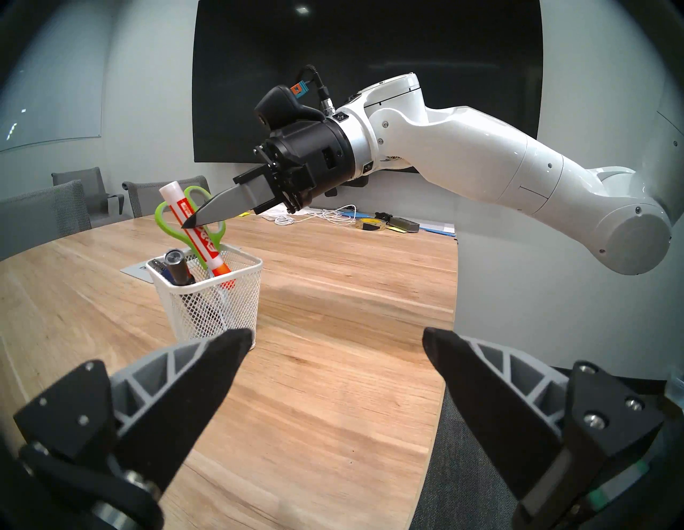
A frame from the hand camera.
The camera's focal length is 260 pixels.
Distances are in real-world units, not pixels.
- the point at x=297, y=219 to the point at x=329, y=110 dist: 31 inches.
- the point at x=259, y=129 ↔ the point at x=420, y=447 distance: 54 inches.
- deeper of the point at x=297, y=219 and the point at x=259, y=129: The point at x=259, y=129.
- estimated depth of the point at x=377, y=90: 10 inches.
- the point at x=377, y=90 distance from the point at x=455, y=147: 4 inches.
